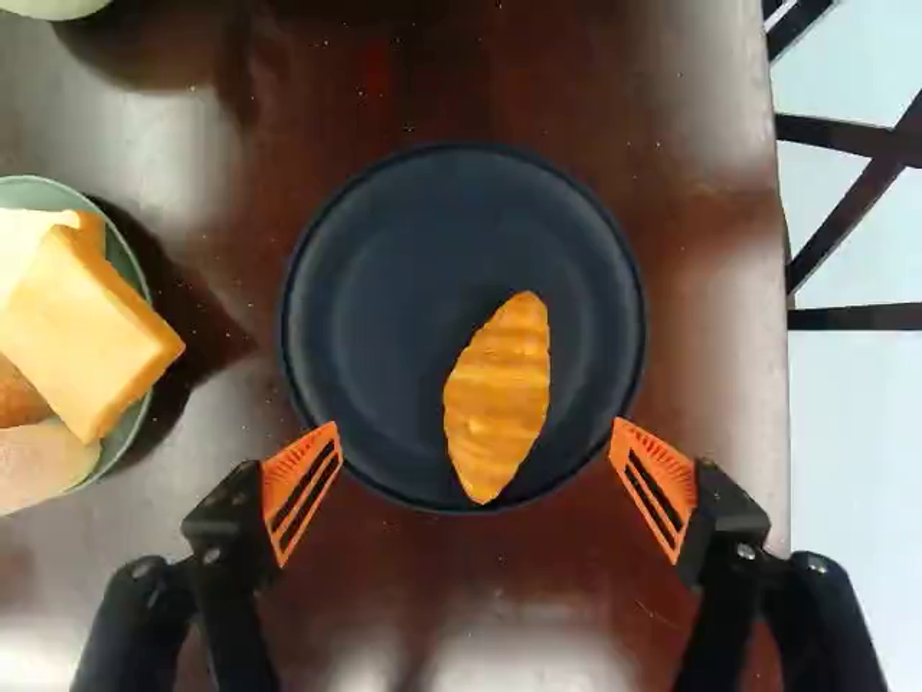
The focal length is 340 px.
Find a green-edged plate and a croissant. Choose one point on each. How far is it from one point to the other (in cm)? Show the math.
Green-edged plate: pixel (128, 267), depth ~ 25.6 cm
Croissant: pixel (496, 402), depth ~ 21.1 cm
Offset in the image plane ~ 29.5 cm
Depth offset = 25.6 - 21.1 = 4.5 cm
Distance = sqrt(offset in the image plane**2 + depth offset**2) = sqrt(29.5**2 + 4.5**2) = 29.8 cm
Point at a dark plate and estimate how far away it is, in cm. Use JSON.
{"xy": [383, 258], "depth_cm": 24.8}
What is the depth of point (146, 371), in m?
0.23
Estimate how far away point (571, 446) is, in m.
0.24
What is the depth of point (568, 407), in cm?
24.8
